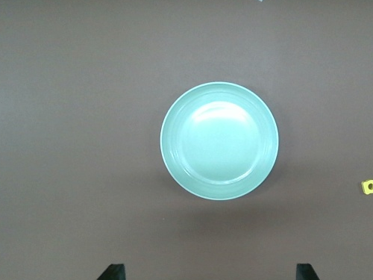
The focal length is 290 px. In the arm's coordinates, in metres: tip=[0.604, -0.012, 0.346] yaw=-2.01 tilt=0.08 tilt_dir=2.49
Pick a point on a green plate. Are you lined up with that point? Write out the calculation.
Green plate: pixel (219, 142)
Spot straight below the gripper: (226, 164)
Gap right in the picture ~ -0.014 m
Gap up in the picture ~ 0.039 m
Picture right, in the arm's axes = (cos(yaw), sin(yaw)) = (cos(-2.01), sin(-2.01)) = (-0.425, -0.905)
Picture up, in the arm's axes = (-sin(yaw), cos(yaw)) = (0.905, -0.425)
Move = gap right * picture right + gap up * picture up = -0.014 * (-0.425, -0.905) + 0.039 * (0.905, -0.425) = (0.041, -0.004) m
Target = tip + move = (0.604, -0.012) + (0.041, -0.004) = (0.645, -0.016) m
Length of the move = sqrt(0.041**2 + (-0.004)**2) = 0.041 m
Lined up (within 0.02 m)? 0.041 >= 0.02, so no
